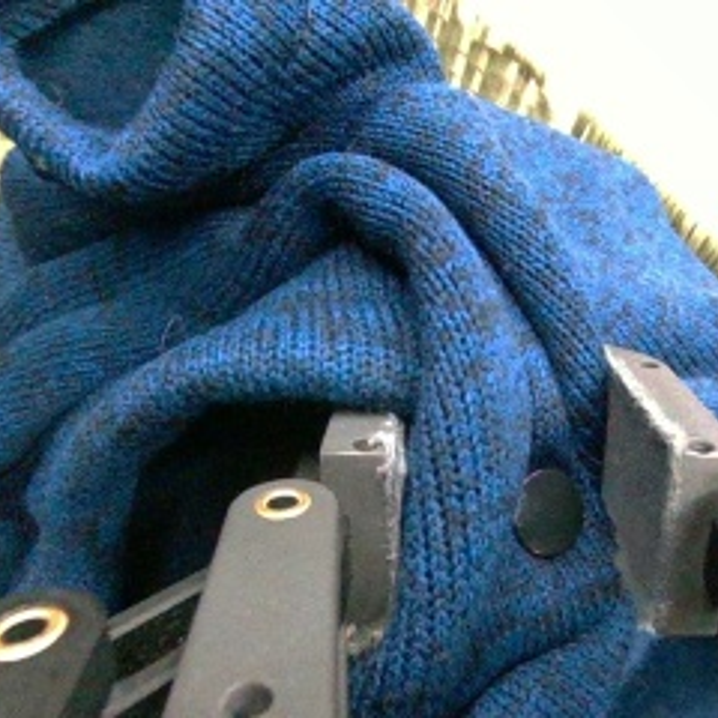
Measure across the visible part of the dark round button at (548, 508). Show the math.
True size ~ 1.2 cm
Opposite edges: (548, 471), (548, 557)
Size in pixels = 557 - 471 = 86 px
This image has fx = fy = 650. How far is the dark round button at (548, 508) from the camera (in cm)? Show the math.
Distance from the camera = focal length * true size / size in pixels = 650 * 1.2 / 86 = 9.1 cm
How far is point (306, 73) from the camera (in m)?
0.091
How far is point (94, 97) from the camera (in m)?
0.108
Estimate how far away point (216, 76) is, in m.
0.086
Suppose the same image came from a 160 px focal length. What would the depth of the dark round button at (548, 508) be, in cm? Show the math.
Distance from the camera = focal length * true size / size in pixels = 160 * 1.2 / 86 = 2.2 cm
